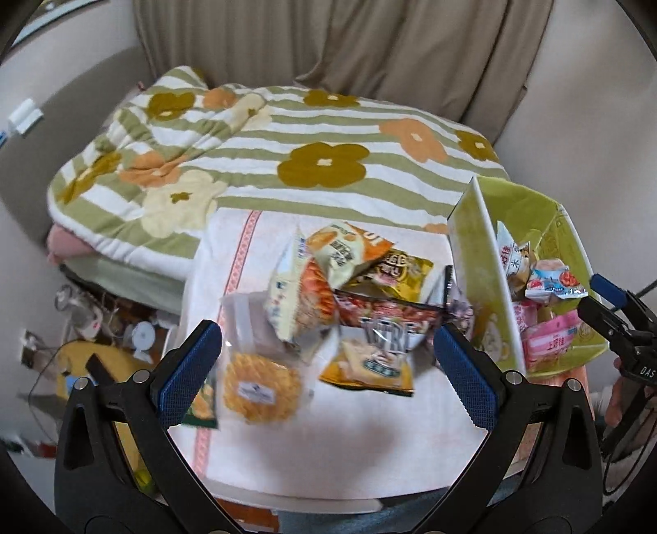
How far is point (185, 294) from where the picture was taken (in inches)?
12.63

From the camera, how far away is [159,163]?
26.92 inches

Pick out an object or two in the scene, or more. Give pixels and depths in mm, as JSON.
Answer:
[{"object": "green box", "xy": [476, 254], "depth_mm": 322}, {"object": "round waffle", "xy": [258, 386], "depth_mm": 238}, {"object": "green-striped flowered quilt", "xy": [288, 156], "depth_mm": 791}, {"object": "white towel-covered table", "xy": [328, 452], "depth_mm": 234}]

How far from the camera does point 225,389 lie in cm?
24.4

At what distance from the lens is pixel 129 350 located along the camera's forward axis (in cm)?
80.5

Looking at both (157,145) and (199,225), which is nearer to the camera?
(199,225)

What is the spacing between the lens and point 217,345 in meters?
0.102

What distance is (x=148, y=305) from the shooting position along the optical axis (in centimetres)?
69.3

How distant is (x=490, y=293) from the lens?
27.1 centimetres

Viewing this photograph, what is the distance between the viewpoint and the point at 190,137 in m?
0.737

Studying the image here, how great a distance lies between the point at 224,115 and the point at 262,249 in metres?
0.742

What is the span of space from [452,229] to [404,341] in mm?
248

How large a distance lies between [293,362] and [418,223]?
511 millimetres

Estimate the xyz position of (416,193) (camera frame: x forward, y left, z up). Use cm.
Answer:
(72.1, -26.6, 17.9)

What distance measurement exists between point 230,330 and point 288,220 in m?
0.204

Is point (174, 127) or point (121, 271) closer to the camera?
point (121, 271)

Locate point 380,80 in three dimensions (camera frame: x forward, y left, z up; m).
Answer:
(1.088, -0.269, 0.902)

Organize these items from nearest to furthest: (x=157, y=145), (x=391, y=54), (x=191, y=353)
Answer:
(x=191, y=353) < (x=157, y=145) < (x=391, y=54)
